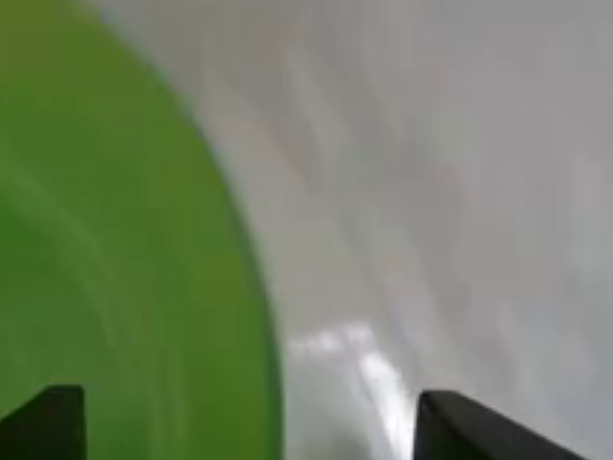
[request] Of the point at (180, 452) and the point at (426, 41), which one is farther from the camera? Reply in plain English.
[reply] That would be the point at (426, 41).
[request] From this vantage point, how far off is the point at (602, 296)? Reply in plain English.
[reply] Roughly 16 cm.
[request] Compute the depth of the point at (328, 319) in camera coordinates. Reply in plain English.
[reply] Roughly 15 cm.
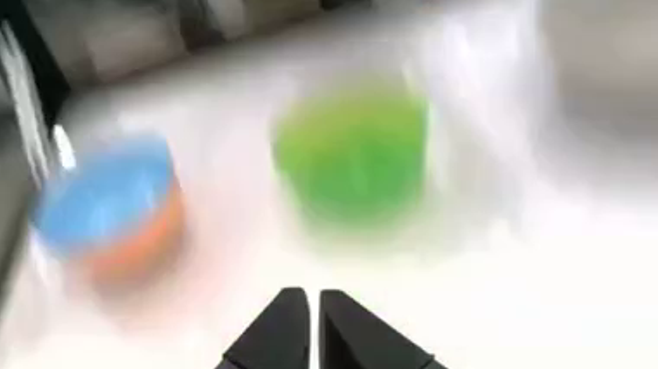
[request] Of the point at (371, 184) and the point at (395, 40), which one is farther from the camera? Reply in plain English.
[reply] That would be the point at (395, 40).
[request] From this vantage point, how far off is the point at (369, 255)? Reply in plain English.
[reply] Roughly 38 cm.
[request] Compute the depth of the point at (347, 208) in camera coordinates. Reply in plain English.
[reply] Roughly 42 cm.
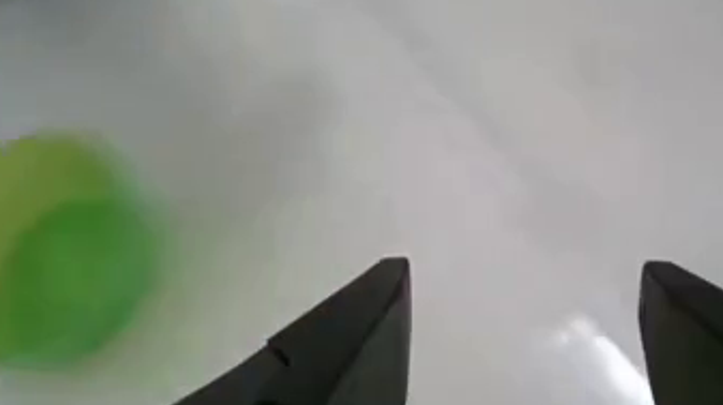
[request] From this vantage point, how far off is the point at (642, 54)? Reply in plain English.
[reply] Roughly 35 cm.
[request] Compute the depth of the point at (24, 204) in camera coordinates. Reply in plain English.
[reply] Roughly 41 cm.
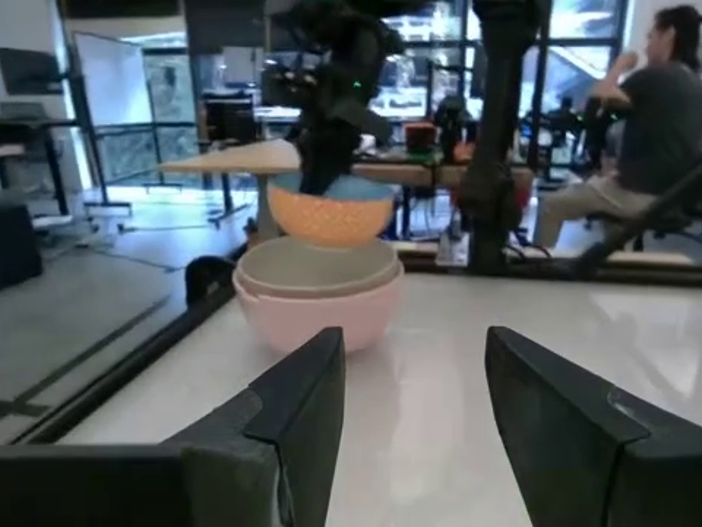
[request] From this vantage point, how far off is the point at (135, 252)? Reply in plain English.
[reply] Roughly 330 cm.
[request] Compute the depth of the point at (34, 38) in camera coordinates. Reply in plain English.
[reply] Roughly 341 cm.
